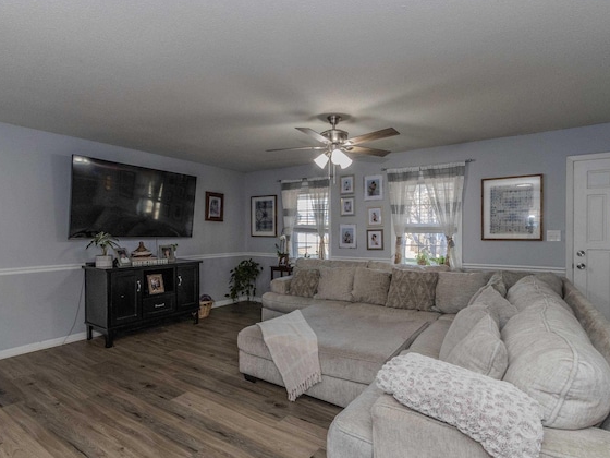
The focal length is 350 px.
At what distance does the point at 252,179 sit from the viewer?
650 centimetres

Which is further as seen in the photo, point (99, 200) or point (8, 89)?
point (99, 200)

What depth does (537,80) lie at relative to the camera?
255cm

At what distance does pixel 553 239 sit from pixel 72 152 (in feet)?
18.8

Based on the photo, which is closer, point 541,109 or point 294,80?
point 294,80

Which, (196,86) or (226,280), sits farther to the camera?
(226,280)

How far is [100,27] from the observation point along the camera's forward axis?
1.95m

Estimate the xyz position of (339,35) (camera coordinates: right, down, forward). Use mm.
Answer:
(199, -1119, 1997)

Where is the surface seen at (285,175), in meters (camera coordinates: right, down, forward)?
(-0.33, -0.94, 6.00)

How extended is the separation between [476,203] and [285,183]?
3010 mm

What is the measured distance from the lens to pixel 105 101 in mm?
3036

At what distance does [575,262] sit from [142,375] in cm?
464

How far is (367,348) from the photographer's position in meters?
2.56

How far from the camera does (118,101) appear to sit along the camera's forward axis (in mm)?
3035

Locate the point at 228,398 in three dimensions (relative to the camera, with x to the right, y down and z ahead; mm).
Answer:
(-611, 1347, 2750)

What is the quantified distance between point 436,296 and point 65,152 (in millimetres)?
4585

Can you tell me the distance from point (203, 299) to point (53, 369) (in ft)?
7.15

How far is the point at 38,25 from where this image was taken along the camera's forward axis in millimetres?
1927

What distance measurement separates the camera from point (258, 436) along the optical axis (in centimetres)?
226

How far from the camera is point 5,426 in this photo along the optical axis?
2.38 m

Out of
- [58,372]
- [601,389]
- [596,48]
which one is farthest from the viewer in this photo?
[58,372]

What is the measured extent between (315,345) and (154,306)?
2688 millimetres

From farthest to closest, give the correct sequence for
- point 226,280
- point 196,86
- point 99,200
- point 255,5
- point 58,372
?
point 226,280 → point 99,200 → point 58,372 → point 196,86 → point 255,5
